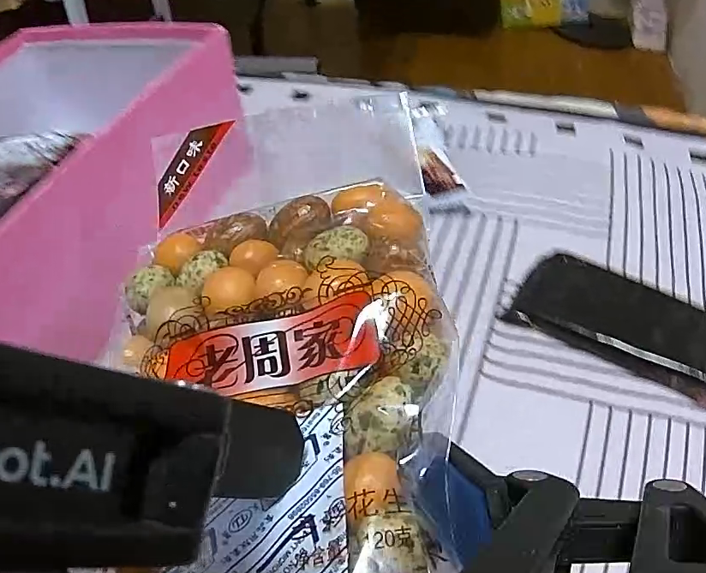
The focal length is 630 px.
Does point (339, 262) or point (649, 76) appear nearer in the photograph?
point (339, 262)

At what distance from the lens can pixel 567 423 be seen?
0.282 m

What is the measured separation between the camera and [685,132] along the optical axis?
455 mm

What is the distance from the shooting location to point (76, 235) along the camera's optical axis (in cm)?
29.2

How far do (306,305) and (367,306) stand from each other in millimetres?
14

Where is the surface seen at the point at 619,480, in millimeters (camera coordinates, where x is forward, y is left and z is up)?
(259, -121, -85)

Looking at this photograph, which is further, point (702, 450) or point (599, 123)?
point (599, 123)

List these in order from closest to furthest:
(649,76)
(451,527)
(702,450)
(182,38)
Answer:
(451,527), (702,450), (182,38), (649,76)

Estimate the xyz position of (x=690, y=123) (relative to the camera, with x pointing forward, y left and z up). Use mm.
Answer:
(476, -290, 136)

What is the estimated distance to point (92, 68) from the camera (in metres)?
0.437

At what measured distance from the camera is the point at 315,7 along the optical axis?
5.553ft

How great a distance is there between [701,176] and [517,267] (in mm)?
182

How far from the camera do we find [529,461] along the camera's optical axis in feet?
0.889

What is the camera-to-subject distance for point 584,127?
0.457m

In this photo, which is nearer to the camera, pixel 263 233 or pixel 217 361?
pixel 217 361

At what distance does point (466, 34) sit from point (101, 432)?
164.5 cm

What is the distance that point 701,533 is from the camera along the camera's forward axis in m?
0.077

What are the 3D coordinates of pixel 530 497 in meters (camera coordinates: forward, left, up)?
(0.089, -0.027, -0.031)

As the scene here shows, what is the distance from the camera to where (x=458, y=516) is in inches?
4.08

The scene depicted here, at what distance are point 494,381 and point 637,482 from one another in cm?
8.6

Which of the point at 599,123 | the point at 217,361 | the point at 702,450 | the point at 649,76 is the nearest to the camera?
the point at 217,361

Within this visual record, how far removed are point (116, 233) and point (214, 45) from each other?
13.7 centimetres

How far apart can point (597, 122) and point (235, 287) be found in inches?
16.07
